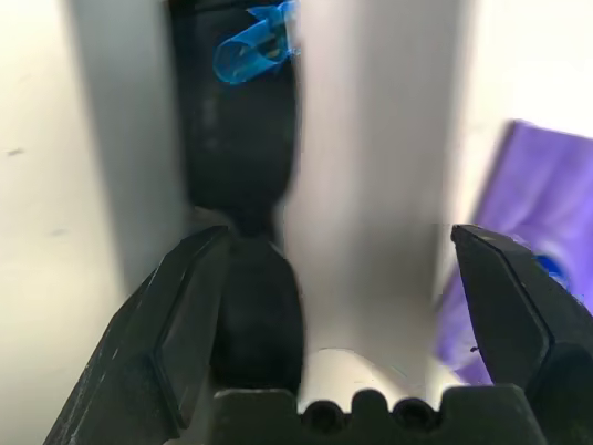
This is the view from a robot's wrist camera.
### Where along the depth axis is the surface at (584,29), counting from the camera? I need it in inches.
7.5 inches.

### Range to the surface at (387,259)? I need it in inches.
7.4 inches.

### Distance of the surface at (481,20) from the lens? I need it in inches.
6.7 inches.

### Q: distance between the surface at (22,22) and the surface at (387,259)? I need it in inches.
6.0 inches.

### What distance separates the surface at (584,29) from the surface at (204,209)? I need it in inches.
7.4 inches.

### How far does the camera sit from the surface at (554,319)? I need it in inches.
3.2 inches.

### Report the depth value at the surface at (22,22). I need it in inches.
4.5 inches.

